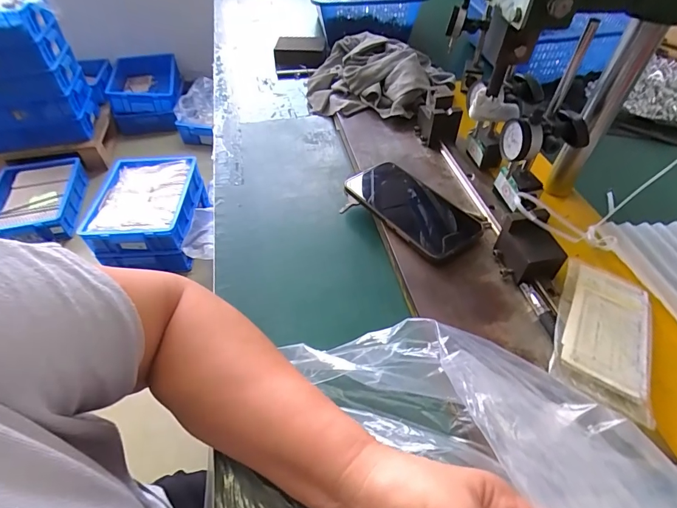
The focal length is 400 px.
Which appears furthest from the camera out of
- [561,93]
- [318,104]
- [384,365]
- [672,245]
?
[318,104]

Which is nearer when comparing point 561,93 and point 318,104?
point 561,93

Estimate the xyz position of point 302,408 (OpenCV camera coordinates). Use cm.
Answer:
(-2.3, 10.1, 25.8)

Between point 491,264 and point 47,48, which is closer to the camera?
point 491,264

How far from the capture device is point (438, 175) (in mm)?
507

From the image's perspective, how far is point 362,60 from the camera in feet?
2.035

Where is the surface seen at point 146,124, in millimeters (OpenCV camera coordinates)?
(-1043, -703, 2152)

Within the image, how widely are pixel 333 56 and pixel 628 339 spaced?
625mm

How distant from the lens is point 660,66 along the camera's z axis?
26.22 inches

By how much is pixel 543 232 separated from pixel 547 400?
169mm

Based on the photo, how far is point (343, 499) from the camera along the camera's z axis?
0.233 metres

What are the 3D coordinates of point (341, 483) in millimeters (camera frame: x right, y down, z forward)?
(2, 136, 233)

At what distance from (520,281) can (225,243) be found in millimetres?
318

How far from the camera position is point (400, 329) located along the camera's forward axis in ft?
0.939

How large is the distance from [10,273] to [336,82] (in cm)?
55.3

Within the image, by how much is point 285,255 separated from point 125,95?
7.092 feet

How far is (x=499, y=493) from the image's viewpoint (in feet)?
0.728

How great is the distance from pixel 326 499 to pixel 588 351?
231 millimetres

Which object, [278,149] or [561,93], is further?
[278,149]

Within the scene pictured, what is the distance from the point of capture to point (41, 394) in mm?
206

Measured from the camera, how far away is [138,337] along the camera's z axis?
0.268 m

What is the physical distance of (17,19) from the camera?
1.661 m

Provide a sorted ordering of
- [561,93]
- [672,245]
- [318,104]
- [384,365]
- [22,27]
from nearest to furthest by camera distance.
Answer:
[384,365]
[561,93]
[672,245]
[318,104]
[22,27]
